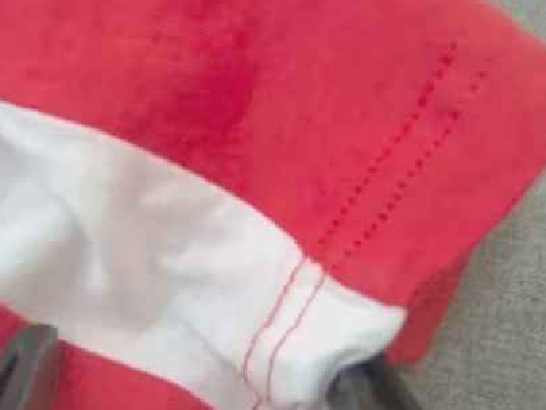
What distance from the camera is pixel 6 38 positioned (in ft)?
0.346

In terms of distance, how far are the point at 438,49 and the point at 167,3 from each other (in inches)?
1.53

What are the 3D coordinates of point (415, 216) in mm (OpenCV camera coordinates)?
(20, 2, 96)

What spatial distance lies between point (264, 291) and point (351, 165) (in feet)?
0.074

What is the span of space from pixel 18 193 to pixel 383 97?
6.1cm

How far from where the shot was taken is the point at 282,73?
0.334 feet

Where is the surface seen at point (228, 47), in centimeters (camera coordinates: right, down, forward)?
(-0.7, -2.3, 10.2)

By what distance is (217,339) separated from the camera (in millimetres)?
103

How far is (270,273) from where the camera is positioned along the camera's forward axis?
10.2cm

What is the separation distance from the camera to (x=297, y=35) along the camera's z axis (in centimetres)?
10.1

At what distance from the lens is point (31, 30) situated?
104 millimetres

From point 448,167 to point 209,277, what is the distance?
38mm

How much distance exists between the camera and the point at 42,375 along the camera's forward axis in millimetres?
94

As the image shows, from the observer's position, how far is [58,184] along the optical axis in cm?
10.4

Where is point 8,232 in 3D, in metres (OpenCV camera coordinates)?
(-0.044, 0.004, 0.109)

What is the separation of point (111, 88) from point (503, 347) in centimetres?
8.4

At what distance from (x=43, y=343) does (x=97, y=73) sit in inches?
1.63

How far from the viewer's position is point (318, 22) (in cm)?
10.1
